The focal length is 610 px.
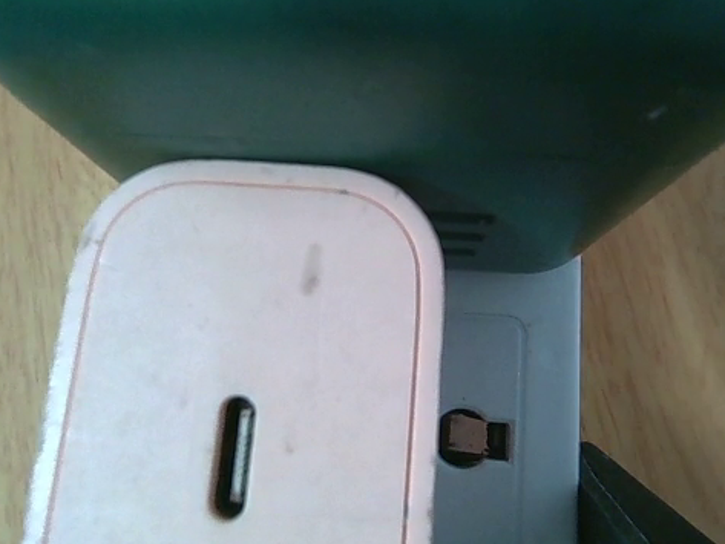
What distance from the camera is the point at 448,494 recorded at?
0.079 metres

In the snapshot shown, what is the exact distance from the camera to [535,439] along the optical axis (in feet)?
0.267

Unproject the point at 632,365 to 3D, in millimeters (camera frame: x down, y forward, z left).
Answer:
(17, 108, -49)

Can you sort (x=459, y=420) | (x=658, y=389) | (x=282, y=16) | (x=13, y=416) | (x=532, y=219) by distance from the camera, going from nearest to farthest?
1. (x=282, y=16)
2. (x=532, y=219)
3. (x=459, y=420)
4. (x=658, y=389)
5. (x=13, y=416)

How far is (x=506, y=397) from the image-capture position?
0.083 meters

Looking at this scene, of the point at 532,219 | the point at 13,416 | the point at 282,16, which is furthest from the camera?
the point at 13,416

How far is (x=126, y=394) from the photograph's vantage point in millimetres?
42

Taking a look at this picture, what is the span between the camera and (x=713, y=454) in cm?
10.2

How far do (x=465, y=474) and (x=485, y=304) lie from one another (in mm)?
23

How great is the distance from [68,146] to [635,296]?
12.8cm

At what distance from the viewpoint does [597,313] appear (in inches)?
4.37

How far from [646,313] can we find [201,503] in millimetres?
94

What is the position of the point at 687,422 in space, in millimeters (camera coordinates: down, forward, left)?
(27, 104, -58)

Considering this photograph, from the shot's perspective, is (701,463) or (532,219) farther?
(701,463)

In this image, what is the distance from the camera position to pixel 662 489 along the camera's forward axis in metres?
0.102

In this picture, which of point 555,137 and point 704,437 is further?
point 704,437

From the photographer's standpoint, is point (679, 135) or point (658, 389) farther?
point (658, 389)

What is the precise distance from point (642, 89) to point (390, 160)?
1.9 cm

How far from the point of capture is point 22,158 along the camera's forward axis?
0.143 meters

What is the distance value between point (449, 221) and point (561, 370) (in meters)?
0.034

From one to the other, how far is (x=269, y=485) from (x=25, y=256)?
12.0cm

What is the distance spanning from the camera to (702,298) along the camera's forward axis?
10.8 centimetres

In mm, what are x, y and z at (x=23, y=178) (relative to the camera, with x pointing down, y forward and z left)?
(-22, 142, 79)
